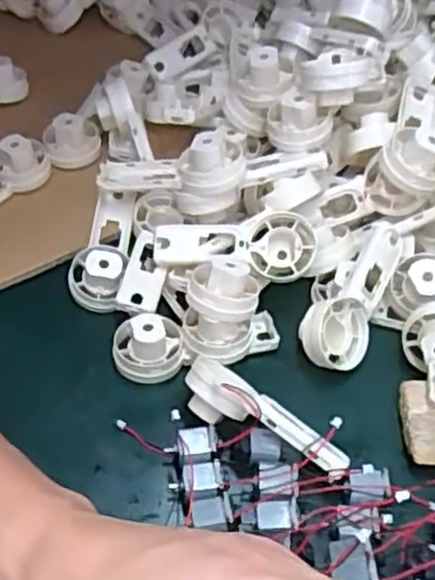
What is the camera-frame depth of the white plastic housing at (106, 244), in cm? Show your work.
Edges: (116, 192), (88, 310)
Physical size across the line of sight ≈ 7.6 cm
Apparent size = √((116 - 88)² + (310 - 192)²) = 121 px
Focal length ≈ 730 px
Distance from the camera = focal length × physical size / apparent size = 730 × 7.6 / 121 = 45.9 cm
